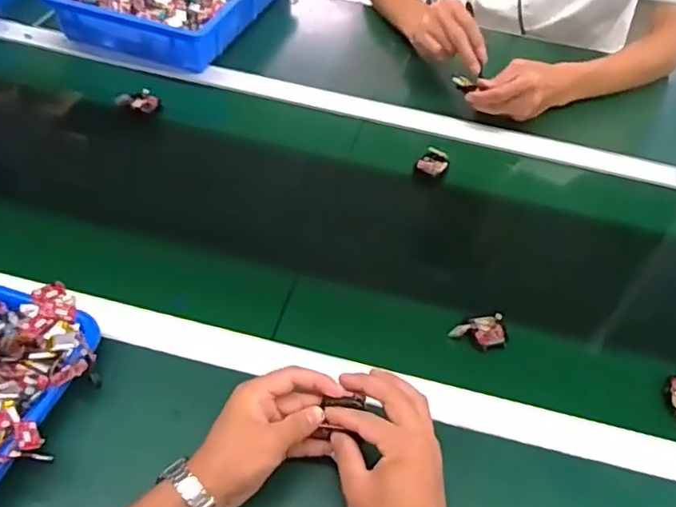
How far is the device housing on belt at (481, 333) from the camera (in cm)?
61.6
